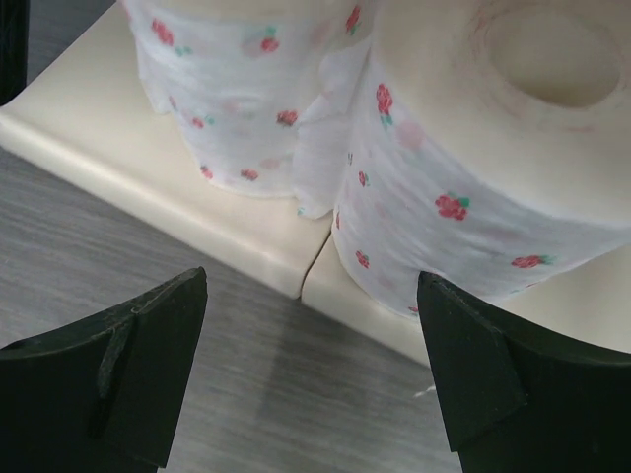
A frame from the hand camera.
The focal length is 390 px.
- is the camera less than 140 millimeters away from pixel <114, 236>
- No.
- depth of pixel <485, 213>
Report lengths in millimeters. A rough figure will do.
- 103 millimeters.
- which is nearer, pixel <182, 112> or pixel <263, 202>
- Pixel <182, 112> is closer to the camera.
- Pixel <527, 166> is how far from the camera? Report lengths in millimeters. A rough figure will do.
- It's about 98 millimeters away.
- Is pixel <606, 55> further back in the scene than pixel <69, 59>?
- No.
